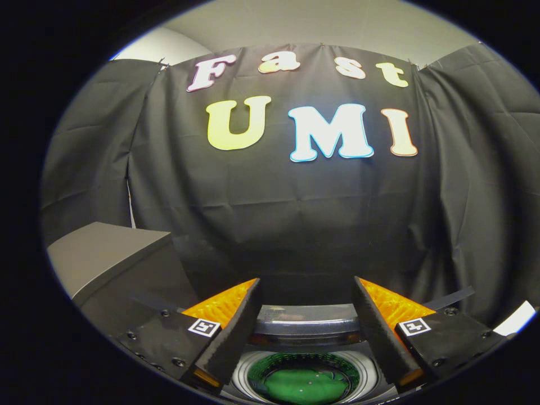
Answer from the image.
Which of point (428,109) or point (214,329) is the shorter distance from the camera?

Point (214,329), I think.

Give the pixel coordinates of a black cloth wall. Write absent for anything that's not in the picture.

(306,225)

